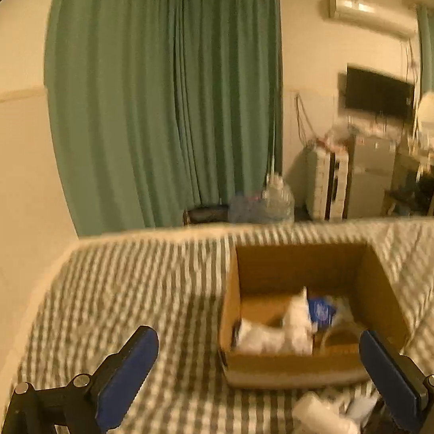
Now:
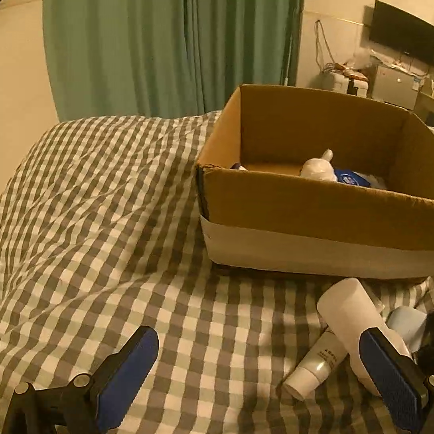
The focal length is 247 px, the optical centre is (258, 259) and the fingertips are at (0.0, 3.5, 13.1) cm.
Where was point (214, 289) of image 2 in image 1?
[232, 400]
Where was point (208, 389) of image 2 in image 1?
out of view
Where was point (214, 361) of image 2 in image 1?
out of view
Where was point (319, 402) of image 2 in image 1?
out of view
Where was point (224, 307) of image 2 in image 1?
[240, 411]
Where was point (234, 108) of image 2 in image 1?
[233, 271]
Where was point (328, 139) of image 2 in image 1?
[304, 273]
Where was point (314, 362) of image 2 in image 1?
out of view
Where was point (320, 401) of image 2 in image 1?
out of view
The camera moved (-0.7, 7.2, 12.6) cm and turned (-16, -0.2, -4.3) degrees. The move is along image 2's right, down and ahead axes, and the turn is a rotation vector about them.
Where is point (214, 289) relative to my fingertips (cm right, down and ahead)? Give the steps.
Match in image 1: (232, 400)
Lens distortion: too large to triangulate
Estimated depth ≈ 19.9 cm
Right of the camera = (x − centre x) × depth ÷ focal length = (214 − 258) × 19.9 ÷ 247 = -3.5 cm
Down from the camera = (y − centre y) × depth ÷ focal length = (289 − 259) × 19.9 ÷ 247 = 2.4 cm
From the fingertips = (right, down, depth) − fingertips = (-3.5, 2.4, 19.9) − (0.0, 3.5, 13.1) = (-3.5, -1.1, 6.8) cm
Would closing now pinch that exact spot? no
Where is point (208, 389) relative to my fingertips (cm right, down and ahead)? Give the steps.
Match in image 1: out of view, so can't triangulate
Estimated depth ≈ 13.8 cm
Right of the camera ≈ -3.1 cm
Down from the camera ≈ 8.2 cm
From the fingertips = (right, down, depth) − fingertips = (-3.1, 8.2, 13.8) − (0.0, 3.5, 13.1) = (-3.1, 4.7, 0.7) cm
Would closing now pinch that exact spot? no
